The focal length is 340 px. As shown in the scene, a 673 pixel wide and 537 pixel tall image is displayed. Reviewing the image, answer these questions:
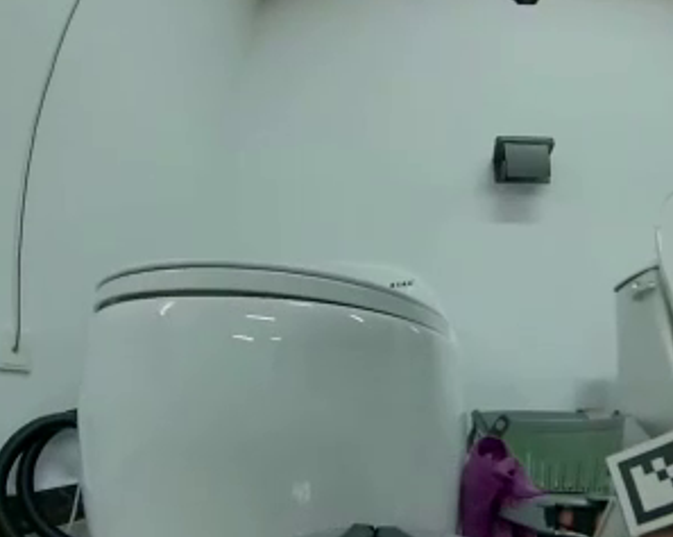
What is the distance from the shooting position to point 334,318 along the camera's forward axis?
207 mm

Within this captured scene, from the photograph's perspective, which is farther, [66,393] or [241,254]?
[241,254]

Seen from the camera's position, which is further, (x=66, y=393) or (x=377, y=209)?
(x=377, y=209)

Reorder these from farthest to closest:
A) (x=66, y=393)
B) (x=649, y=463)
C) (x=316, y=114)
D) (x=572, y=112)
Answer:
1. (x=316, y=114)
2. (x=572, y=112)
3. (x=66, y=393)
4. (x=649, y=463)

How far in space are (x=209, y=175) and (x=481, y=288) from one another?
1086mm

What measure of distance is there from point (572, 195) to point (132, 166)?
1.317 metres

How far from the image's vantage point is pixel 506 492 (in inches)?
9.99

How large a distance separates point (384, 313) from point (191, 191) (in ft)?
3.967

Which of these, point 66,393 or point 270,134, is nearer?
point 66,393

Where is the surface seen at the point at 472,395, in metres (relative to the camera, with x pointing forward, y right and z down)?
(0.826, 0.367, 0.331)

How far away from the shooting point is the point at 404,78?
4.193ft

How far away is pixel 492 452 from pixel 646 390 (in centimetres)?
46.9

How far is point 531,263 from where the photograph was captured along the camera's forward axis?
0.905 m

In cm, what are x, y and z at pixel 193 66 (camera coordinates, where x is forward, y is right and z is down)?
(127.0, -54.8, -79.6)

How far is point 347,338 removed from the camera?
20.9 cm

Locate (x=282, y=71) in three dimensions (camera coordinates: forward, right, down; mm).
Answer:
(1504, -246, -881)

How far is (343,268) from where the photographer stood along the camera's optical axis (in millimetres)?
734

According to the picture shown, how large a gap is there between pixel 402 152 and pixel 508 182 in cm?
36.0

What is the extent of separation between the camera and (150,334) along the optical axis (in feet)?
0.632

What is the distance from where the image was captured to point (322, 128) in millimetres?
1303

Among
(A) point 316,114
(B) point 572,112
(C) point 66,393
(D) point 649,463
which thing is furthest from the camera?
(A) point 316,114

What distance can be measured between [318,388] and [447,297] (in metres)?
0.818

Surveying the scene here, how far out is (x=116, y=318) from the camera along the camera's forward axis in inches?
7.99
